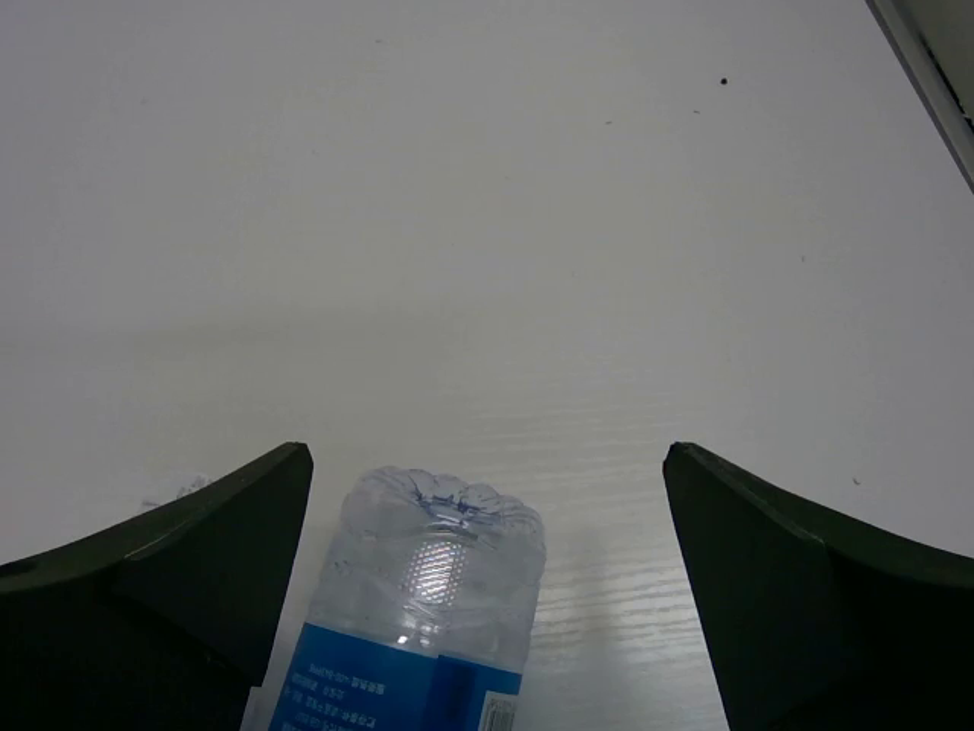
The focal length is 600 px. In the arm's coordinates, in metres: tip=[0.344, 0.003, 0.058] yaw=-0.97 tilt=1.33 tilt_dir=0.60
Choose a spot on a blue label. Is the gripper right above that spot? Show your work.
Blue label: pixel (346, 684)
Going straight down, the gripper lands at: (490, 490)
Error right in the picture: about -0.033 m
Error up in the picture: about -0.050 m
Picture right, in the arm's axes = (cos(yaw), sin(yaw)) = (cos(-0.97), sin(-0.97)) = (0.565, -0.825)
Picture up, in the arm's axes = (-sin(yaw), cos(yaw)) = (0.825, 0.565)
Move = error right * picture right + error up * picture up = -0.033 * (0.565, -0.825) + (-0.050) * (0.825, 0.565) = (-0.060, -0.001) m
Target = tip + move = (0.344, 0.003) + (-0.060, -0.001) = (0.284, 0.002) m
Distance to move = sqrt((-0.060)^2 + (-0.001)^2) = 0.060 m
Lined up (within 0.02 m)? 0.060 >= 0.02, so no
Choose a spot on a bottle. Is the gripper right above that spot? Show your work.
Bottle: pixel (414, 640)
Going straight down, the gripper lands at: (490, 490)
Error right in the picture: about -0.018 m
Error up in the picture: about -0.041 m
Picture right, in the arm's axes = (cos(yaw), sin(yaw)) = (cos(-0.97), sin(-0.97)) = (0.565, -0.825)
Picture up, in the arm's axes = (-sin(yaw), cos(yaw)) = (0.825, 0.565)
Move = error right * picture right + error up * picture up = -0.018 * (0.565, -0.825) + (-0.041) * (0.825, 0.565) = (-0.044, -0.008) m
Target = tip + move = (0.344, 0.003) + (-0.044, -0.008) = (0.300, -0.005) m
Distance to move = sqrt((-0.044)^2 + (-0.008)^2) = 0.045 m
Lined up (within 0.02 m)? 0.045 >= 0.02, so no
